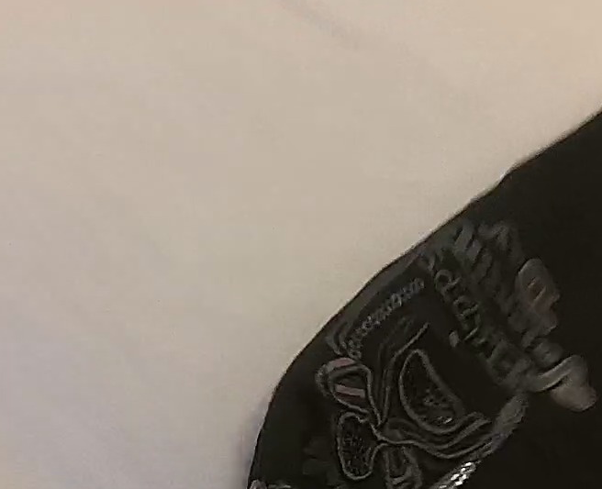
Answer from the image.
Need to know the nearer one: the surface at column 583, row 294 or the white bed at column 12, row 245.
white bed at column 12, row 245
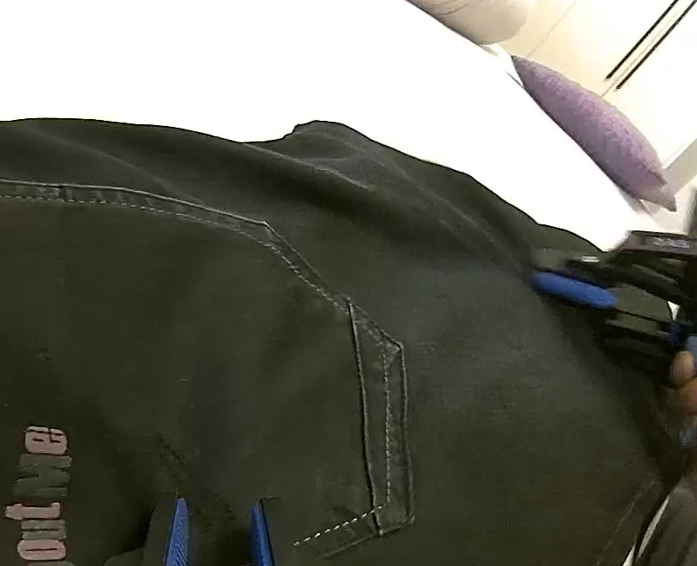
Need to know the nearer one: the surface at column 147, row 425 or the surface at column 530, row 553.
surface at column 147, row 425
